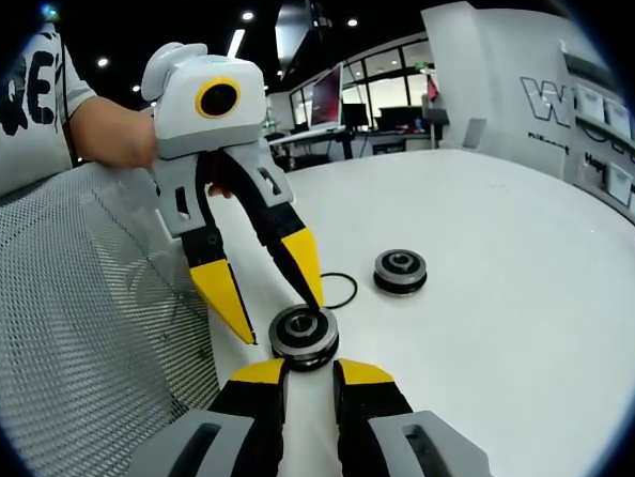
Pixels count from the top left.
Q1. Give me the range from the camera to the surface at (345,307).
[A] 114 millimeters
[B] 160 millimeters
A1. B

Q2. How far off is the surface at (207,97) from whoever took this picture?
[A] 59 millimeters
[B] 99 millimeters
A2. B

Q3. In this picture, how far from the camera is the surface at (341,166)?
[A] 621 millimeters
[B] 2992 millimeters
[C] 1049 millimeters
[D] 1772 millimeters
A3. A

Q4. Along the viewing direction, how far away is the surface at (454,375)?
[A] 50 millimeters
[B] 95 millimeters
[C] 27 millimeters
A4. B

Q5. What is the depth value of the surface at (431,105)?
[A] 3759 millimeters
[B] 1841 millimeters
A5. B

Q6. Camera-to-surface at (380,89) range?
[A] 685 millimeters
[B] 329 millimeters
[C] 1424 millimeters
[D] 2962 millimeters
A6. D

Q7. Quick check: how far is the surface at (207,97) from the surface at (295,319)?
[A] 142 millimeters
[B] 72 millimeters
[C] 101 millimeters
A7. A

